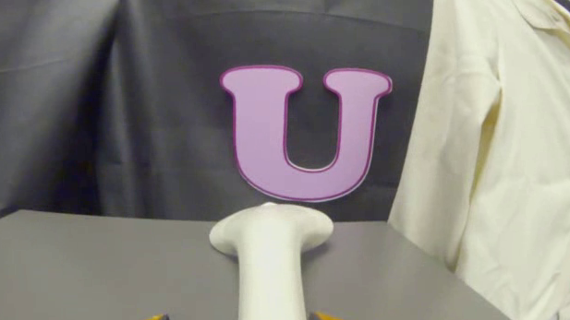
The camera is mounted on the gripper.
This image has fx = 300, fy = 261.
### Let me know the depth of the grey table at x=18, y=284.
14.0 centimeters, roughly.

### quick q: pixel x=453, y=297 farther from cam than pixel x=283, y=70?
No.

### I need to know if pixel x=139, y=208 is closer than 40 centimeters to the camera.
No.

### How far does the camera sit from pixel x=134, y=4?
It's about 49.2 centimeters away.

### If I'm looking through this camera, how far away is pixel x=187, y=86?
It's 55.2 centimeters away.

### how far is it the grey table at x=18, y=284 to pixel x=283, y=70
Close to 54.0 centimeters.

### the depth at pixel x=368, y=284?
Around 20.2 centimeters.

